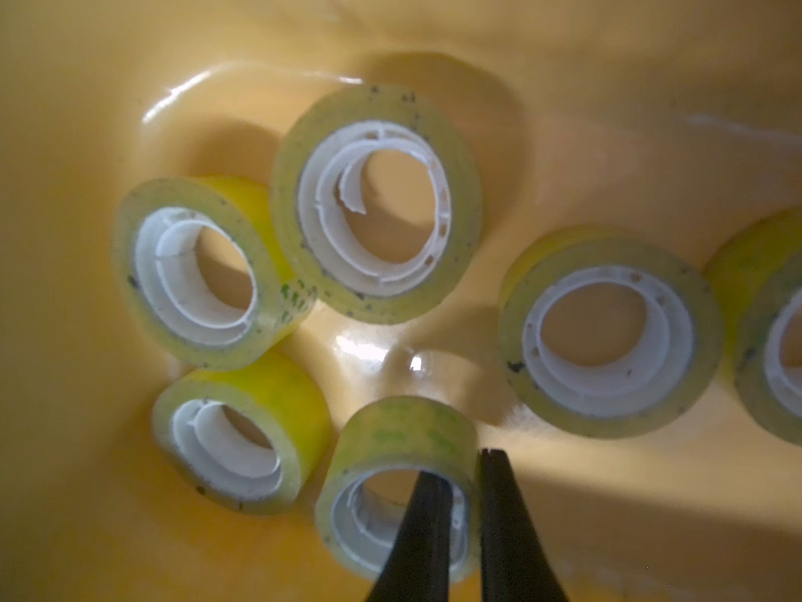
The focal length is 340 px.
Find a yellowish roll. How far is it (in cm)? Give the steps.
Pixel: (250, 477)
Edge pixels: (191, 482), (306, 374)
Apparent size = sqrt((306 - 191)^2 + (482 - 374)^2) = 158 px
Real size ≈ 4.6 cm
Distance from the camera = focal length * real size / apparent size = 340 * 4.6 / 158 = 9.9 cm
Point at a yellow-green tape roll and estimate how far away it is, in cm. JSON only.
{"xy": [617, 398], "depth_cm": 7.9}
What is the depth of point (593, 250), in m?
0.070
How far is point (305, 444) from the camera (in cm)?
9.8
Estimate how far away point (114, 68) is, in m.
0.078
